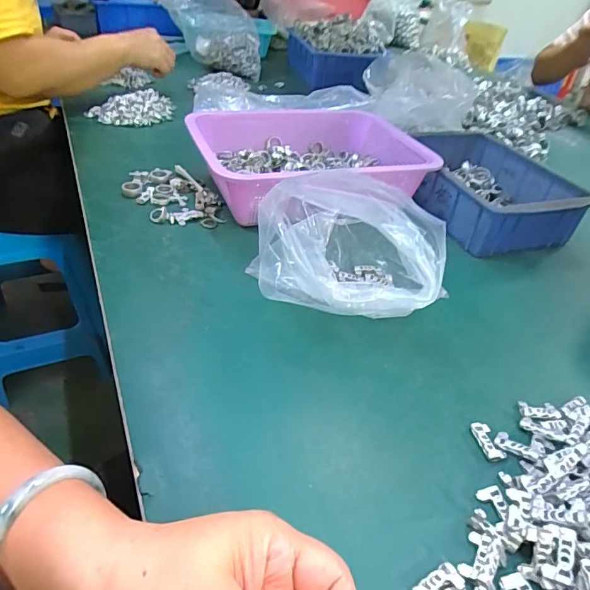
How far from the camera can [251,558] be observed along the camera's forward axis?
0.191m

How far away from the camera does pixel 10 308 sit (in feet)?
4.640

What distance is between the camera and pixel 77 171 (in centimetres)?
62.8

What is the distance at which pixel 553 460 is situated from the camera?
0.323 metres

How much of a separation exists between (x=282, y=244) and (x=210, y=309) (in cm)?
9.3

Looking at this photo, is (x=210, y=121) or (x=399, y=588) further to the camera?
(x=210, y=121)

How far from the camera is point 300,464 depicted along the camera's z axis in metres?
0.318

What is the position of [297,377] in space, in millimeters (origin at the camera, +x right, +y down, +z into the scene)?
(2, 70, 381)

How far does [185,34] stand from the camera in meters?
1.182

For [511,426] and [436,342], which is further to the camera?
[436,342]

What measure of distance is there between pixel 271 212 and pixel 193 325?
0.127 m

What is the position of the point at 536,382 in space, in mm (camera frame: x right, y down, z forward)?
(214, 77, 400)

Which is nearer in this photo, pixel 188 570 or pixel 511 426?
pixel 188 570

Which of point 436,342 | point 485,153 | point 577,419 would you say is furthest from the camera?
point 485,153

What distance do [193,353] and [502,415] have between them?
0.262 metres

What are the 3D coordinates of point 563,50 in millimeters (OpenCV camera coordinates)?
(672, -612, 1129)

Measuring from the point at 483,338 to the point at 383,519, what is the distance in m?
0.224

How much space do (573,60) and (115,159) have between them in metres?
1.123

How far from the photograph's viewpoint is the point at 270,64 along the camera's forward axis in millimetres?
1258

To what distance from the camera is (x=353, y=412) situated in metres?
0.358

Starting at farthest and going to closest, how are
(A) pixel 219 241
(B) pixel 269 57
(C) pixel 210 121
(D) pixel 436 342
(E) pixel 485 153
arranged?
(B) pixel 269 57
(E) pixel 485 153
(C) pixel 210 121
(A) pixel 219 241
(D) pixel 436 342

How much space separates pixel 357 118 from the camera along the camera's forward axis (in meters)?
0.730

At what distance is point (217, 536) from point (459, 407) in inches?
9.77
